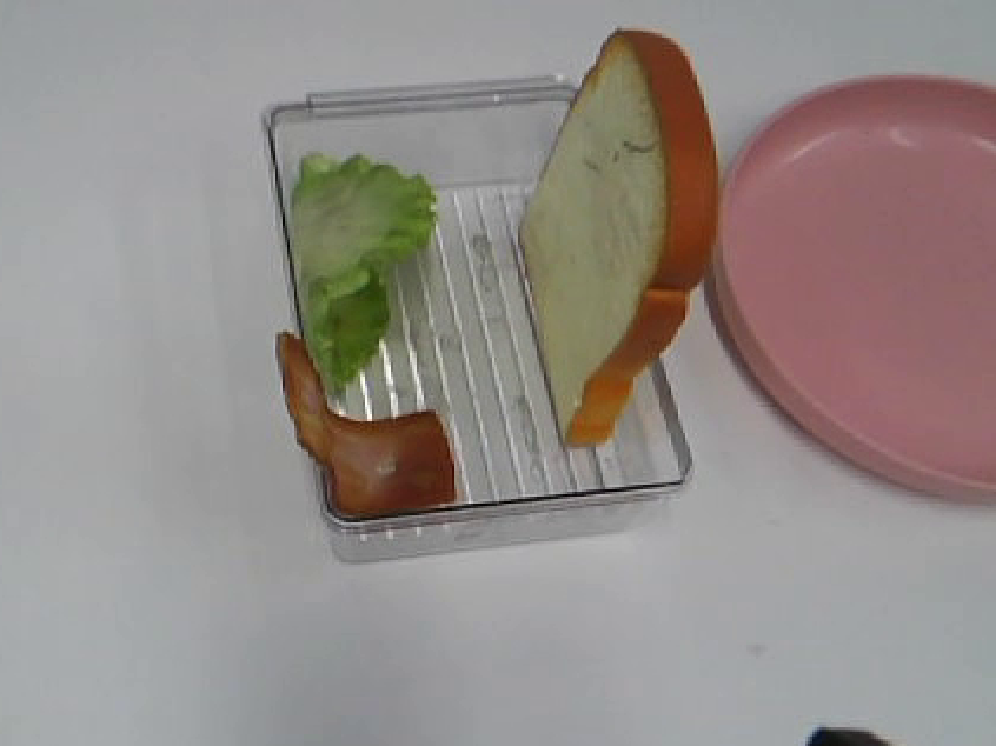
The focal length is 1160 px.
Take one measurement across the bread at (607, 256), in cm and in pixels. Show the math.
Real size ≈ 13.7 cm
Endpoints: (551, 393), (689, 63)
Size in the image = sqrt((689 - 551)^2 + (393 - 63)^2) = 358 px
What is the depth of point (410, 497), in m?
0.447
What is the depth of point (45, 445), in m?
0.450
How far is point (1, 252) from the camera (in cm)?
48.6
